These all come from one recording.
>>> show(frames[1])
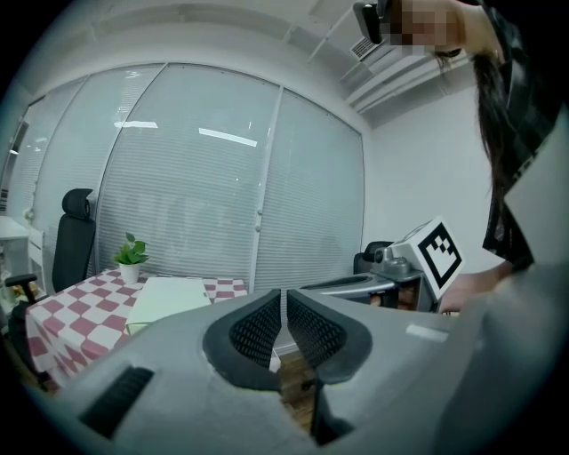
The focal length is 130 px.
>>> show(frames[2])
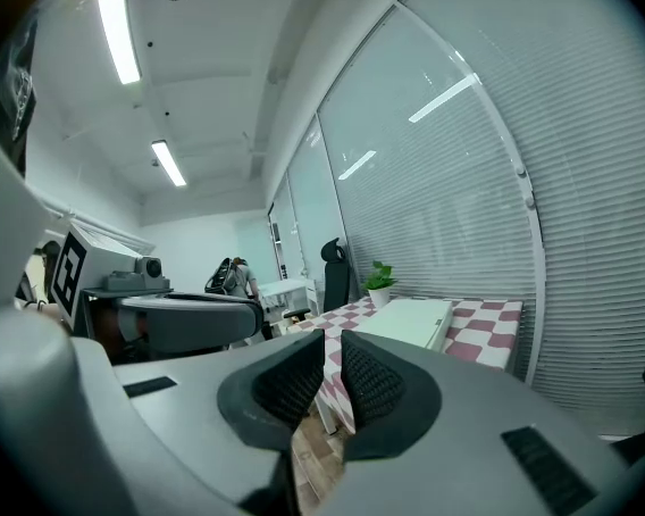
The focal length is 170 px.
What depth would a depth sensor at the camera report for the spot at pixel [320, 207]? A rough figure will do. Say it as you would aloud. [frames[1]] forty-three inches
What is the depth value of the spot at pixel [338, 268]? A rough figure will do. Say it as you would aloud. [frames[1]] forty-six inches
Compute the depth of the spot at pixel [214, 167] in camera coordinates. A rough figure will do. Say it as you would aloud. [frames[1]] twenty-nine inches
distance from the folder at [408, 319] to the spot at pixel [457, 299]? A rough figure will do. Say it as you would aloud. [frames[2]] thirteen inches
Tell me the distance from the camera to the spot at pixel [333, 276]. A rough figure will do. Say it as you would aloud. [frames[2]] fifty-three inches
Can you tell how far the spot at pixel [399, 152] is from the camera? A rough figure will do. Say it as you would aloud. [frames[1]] forty-six inches
